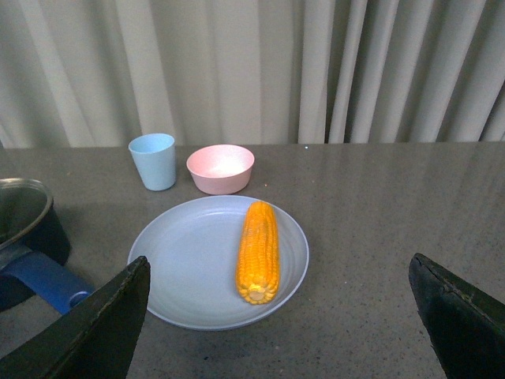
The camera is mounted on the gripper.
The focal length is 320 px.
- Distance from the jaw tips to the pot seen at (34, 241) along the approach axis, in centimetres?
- Roughly 20.6cm.
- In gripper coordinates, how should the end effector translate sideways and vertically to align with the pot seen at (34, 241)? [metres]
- Left: 0.260m, down: 0.158m.
